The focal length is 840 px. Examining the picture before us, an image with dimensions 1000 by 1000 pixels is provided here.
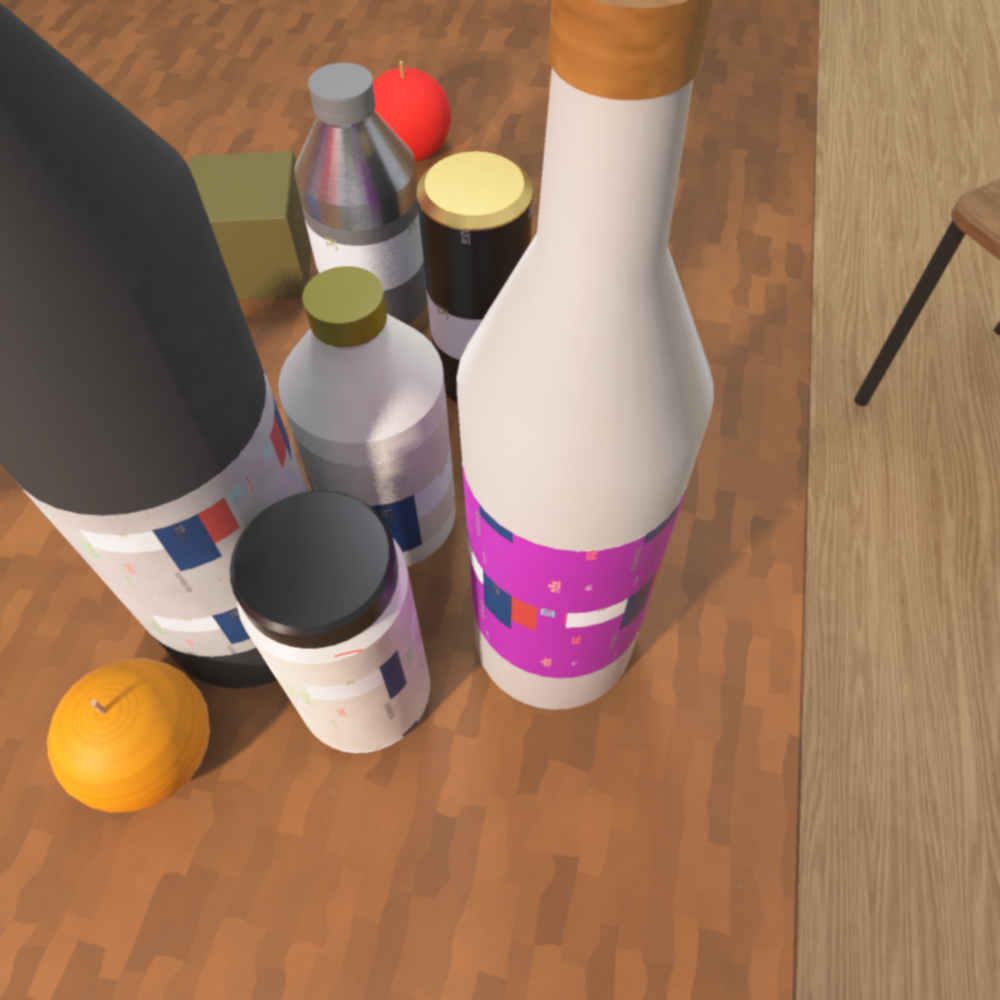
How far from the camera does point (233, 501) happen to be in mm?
283

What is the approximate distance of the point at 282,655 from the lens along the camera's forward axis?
28.2 centimetres

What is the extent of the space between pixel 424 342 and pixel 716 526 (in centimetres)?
18.6

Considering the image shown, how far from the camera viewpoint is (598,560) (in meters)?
0.27

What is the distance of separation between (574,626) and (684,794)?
11.3cm

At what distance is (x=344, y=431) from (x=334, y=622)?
0.306 ft

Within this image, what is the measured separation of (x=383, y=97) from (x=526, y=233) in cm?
23.8

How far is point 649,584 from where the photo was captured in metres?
0.31

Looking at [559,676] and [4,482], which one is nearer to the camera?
[559,676]

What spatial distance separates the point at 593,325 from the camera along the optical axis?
0.666ft

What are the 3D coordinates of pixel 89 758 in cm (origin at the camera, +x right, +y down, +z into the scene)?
(-15.8, 9.9, 32.2)

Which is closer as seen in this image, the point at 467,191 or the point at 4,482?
the point at 467,191

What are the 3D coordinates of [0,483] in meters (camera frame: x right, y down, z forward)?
(-0.271, -0.009, 0.455)

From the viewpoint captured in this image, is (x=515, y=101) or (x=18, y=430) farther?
(x=515, y=101)

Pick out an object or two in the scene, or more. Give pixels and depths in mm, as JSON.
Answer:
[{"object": "can", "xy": [469, 245], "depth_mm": 377}, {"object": "block", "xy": [256, 221], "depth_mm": 478}]

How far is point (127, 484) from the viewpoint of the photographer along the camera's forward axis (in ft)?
0.82

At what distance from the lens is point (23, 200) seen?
18.6cm

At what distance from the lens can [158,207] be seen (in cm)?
20.9
